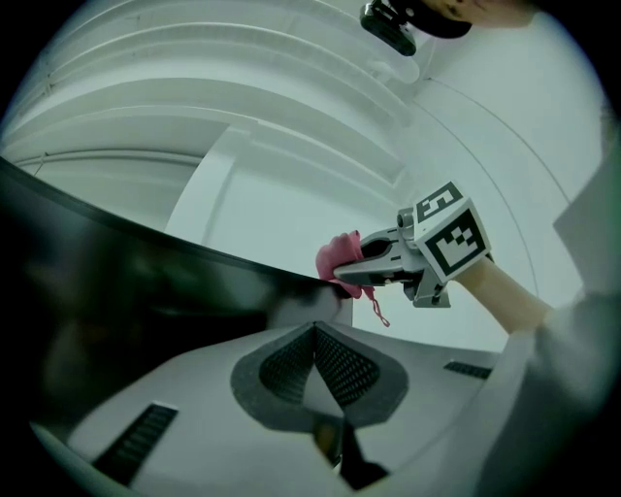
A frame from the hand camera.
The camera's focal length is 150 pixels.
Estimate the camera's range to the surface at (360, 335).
0.083 metres

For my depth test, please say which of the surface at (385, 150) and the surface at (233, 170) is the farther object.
the surface at (385, 150)

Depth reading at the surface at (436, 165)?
0.639 metres

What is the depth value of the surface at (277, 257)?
0.360 metres

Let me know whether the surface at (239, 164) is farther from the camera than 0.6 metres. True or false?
false

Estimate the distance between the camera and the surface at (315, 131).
0.611 metres

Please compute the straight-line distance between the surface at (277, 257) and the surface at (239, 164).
0.317 metres

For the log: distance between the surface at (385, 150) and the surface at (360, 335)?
0.949 metres

